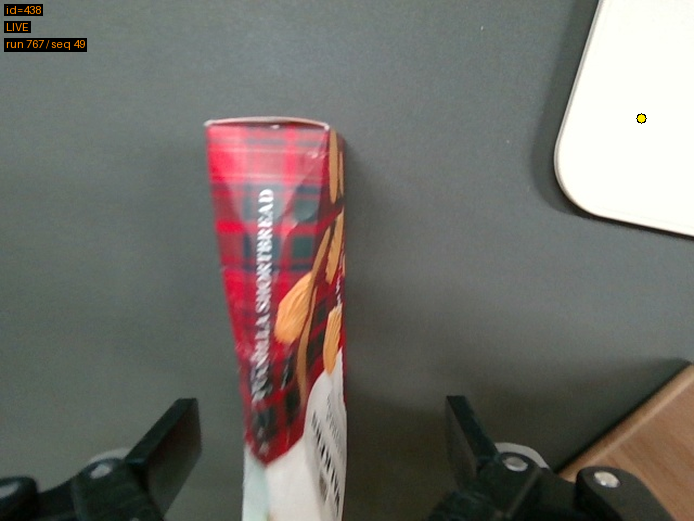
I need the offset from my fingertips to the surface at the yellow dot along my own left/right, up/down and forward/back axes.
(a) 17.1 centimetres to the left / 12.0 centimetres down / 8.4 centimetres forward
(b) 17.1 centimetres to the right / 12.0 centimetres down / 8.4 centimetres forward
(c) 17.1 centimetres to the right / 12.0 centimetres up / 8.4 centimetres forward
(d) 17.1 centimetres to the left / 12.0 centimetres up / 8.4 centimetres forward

c

